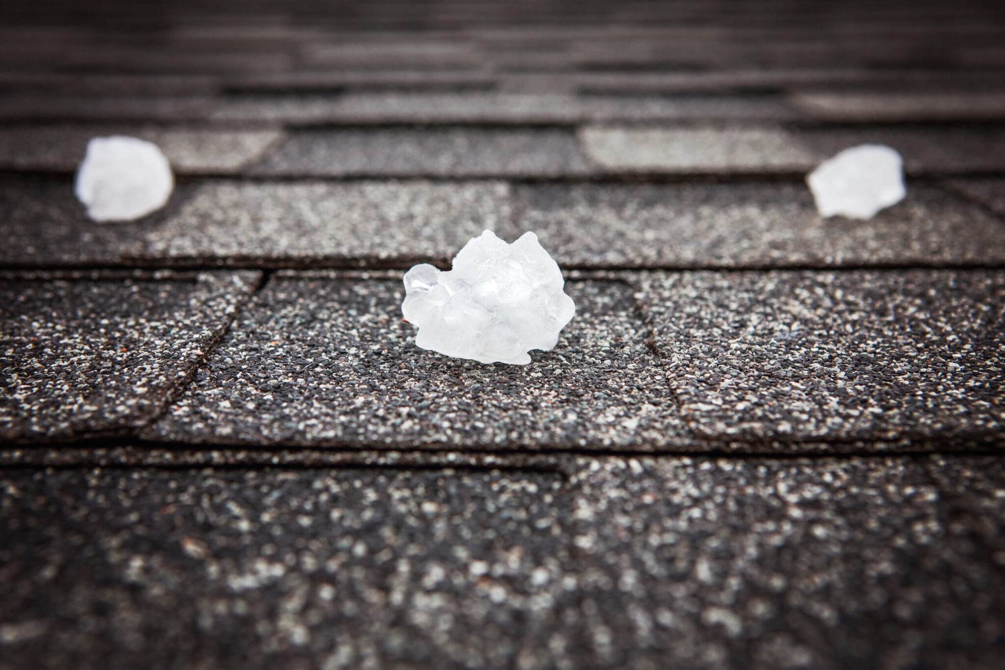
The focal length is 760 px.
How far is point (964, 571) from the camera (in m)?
0.157
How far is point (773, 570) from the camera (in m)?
0.157
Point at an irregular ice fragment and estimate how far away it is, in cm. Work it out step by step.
Position in the image: (489, 300)
Endpoints: (401, 310), (568, 296)
Size in pixels = sqrt((568 - 401)^2 + (310 - 296)^2) = 168 px
Physical size: about 4.9 cm
Distance = focal length * physical size / size in pixels = 760 * 4.9 / 168 = 22.2 cm
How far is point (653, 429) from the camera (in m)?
0.192
